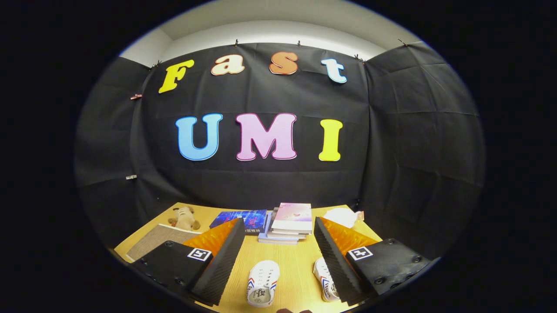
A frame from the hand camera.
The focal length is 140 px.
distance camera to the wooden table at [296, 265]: 36.7cm.
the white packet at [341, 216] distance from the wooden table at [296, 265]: 29.5cm.
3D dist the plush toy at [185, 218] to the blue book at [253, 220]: 35.7cm.
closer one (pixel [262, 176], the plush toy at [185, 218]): The plush toy at [185, 218].
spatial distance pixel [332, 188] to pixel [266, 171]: 47.3cm.
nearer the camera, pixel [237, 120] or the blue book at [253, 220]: The blue book at [253, 220].
